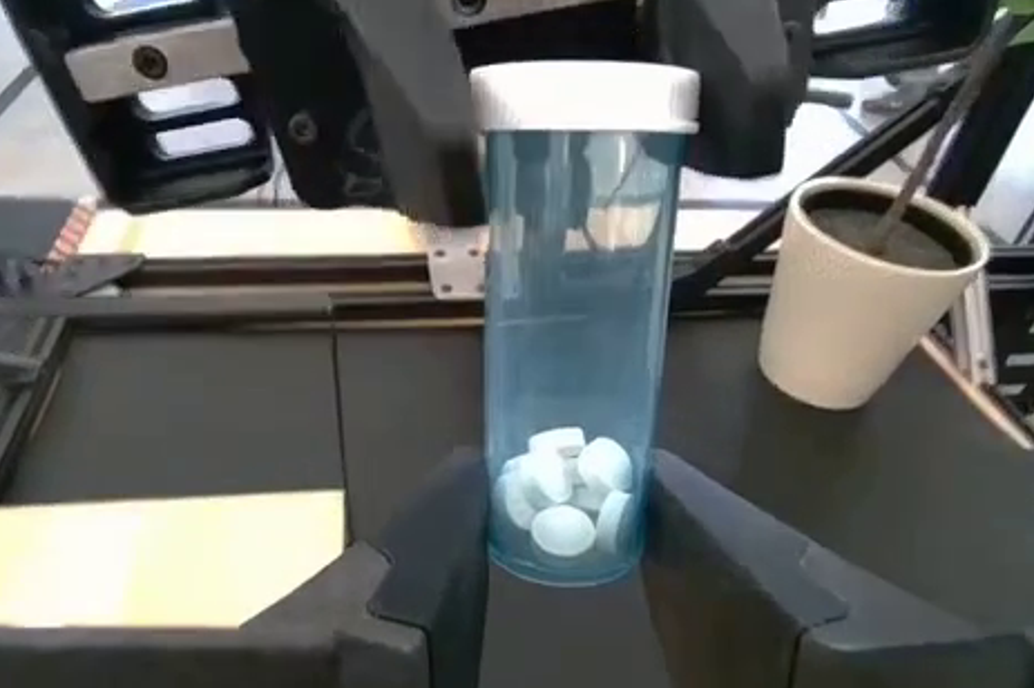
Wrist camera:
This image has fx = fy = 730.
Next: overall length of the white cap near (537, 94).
2.6 cm

